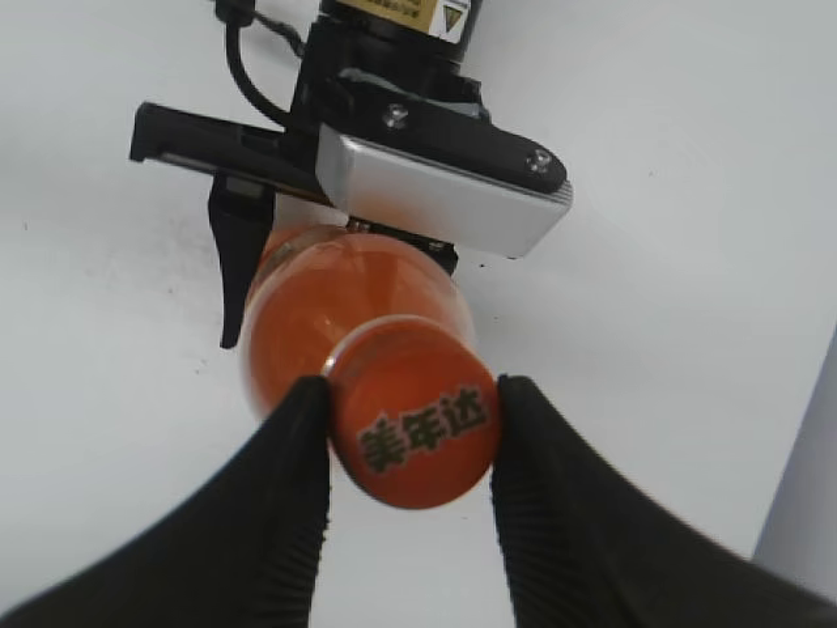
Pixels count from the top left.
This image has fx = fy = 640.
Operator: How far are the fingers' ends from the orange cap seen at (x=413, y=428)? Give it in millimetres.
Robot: 18 millimetres.
